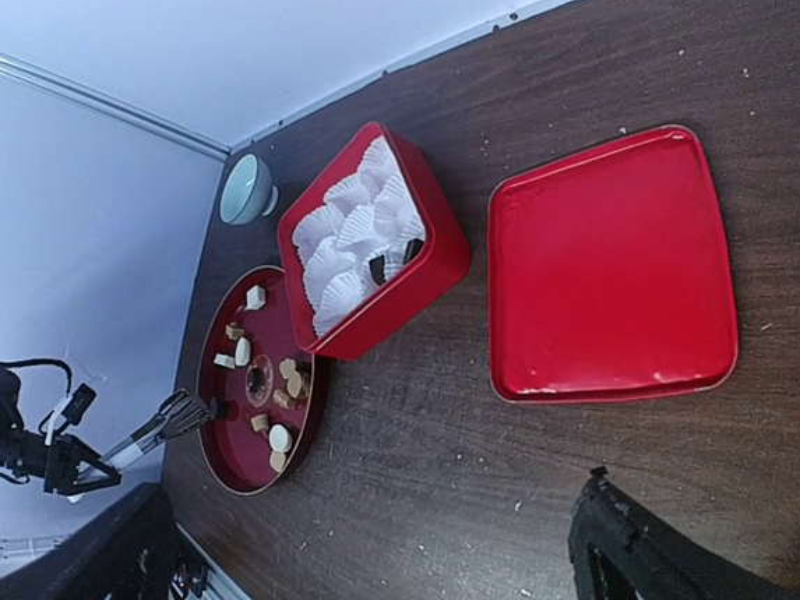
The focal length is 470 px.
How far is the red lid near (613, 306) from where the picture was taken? 298 mm
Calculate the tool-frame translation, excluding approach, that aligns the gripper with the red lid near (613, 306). 171 mm to the right; 61 mm down
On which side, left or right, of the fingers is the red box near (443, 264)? right
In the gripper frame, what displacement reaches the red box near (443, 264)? 62 mm to the right; 70 mm down; 292 mm forward
